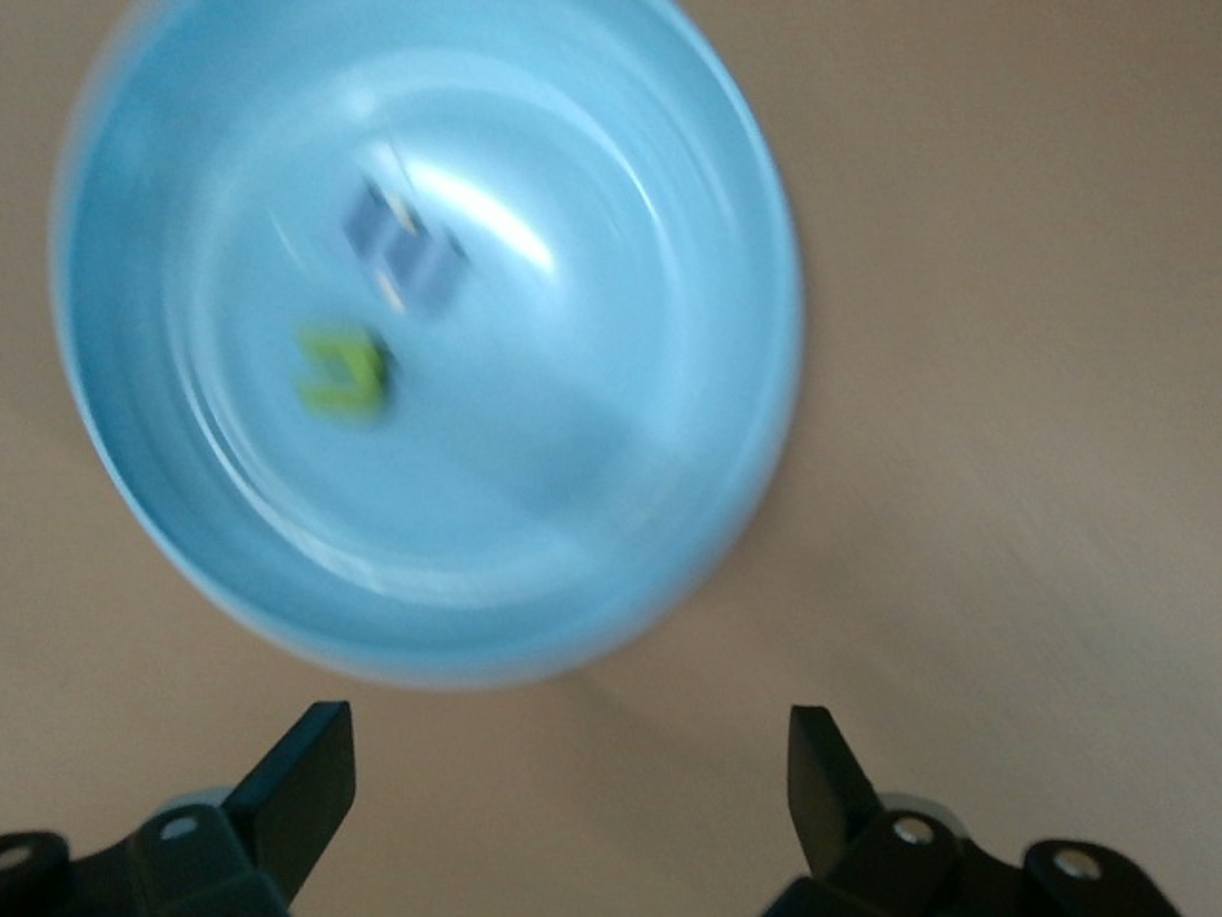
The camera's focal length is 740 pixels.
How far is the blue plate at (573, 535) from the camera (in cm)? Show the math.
Actual size ≈ 19.8 cm
Edges: (62, 342), (799, 342)
Size in the image = 799 - 62 = 737 px
Distance = focal length × actual size / size in the image = 740 × 19.8 / 737 = 19.9 cm
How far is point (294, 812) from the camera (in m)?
0.124
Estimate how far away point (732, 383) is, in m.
0.196
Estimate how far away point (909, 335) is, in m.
0.204
